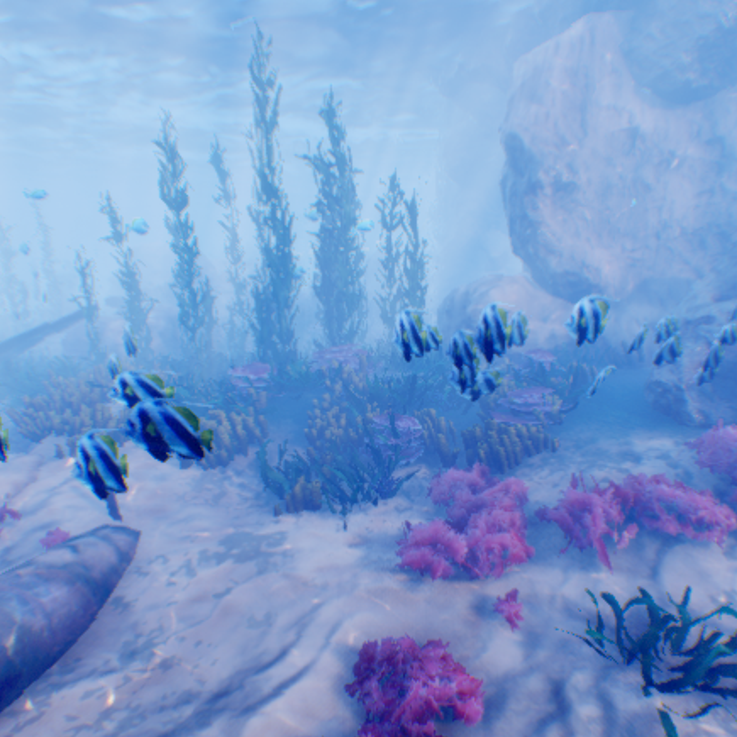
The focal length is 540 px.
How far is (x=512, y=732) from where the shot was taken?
4378 mm

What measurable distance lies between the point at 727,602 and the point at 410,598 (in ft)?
11.2

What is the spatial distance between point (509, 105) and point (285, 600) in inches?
622

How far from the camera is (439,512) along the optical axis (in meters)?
8.59

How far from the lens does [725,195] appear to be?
49.9 feet

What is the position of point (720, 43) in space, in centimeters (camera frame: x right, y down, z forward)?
(955, -865, 1521)

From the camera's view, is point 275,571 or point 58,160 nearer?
point 275,571

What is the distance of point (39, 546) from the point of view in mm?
7880

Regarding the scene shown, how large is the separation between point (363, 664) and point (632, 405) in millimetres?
8193

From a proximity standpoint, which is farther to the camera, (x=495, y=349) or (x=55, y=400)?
(x=55, y=400)

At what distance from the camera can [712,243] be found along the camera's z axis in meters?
15.1

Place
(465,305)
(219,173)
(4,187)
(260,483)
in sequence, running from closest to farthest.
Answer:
(260,483), (465,305), (219,173), (4,187)

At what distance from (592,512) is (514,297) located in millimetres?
9404

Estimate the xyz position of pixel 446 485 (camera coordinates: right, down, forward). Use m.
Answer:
(1.32, 1.99, 8.83)

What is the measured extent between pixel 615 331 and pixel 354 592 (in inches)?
412

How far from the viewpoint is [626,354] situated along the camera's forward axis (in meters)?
13.3

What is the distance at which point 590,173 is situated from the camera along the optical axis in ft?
52.7

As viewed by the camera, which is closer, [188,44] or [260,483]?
[260,483]

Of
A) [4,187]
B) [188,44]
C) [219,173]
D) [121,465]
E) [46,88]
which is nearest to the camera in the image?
[121,465]

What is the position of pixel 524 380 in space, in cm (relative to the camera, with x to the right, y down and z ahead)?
(361, 33, 1232)

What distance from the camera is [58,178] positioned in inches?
2362

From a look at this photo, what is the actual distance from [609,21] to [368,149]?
31.6 metres

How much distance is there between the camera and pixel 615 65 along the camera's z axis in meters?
16.6
